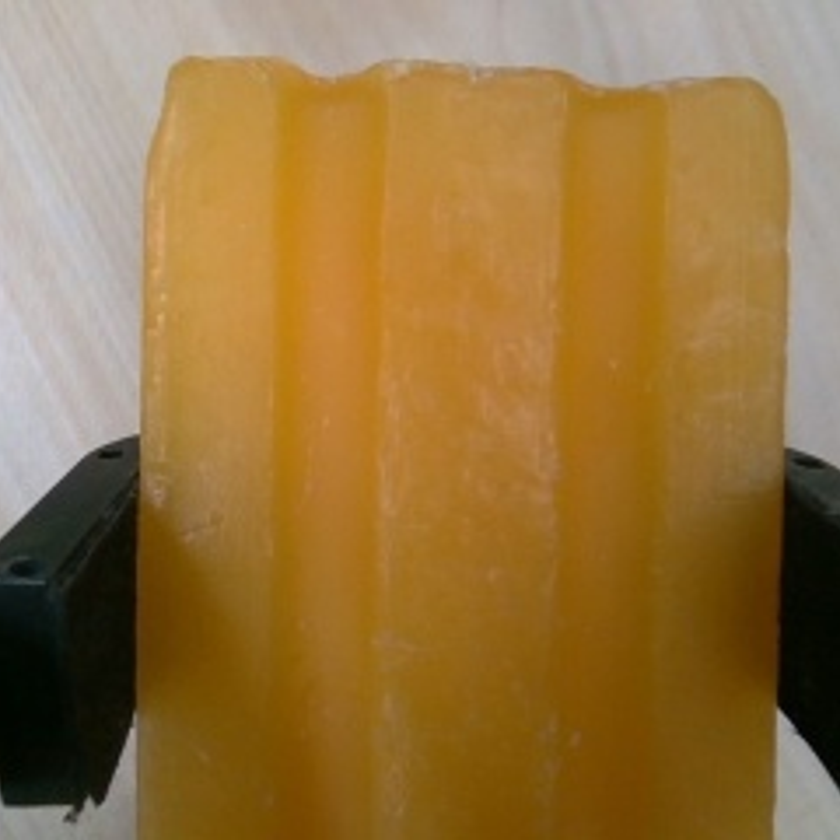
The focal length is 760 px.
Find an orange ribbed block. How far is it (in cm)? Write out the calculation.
Pixel: (467, 456)
Edge pixels: (141, 448), (781, 459)
Apparent size = √((781 − 141)² + (459 − 448)²) = 640 px
Physical size ≈ 6.4 cm
Depth = focal length × physical size ÷ apparent size = 760 × 6.4 ÷ 640 = 7.6 cm
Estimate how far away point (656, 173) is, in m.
0.07
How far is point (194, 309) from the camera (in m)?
0.07
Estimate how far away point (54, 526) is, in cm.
7.1
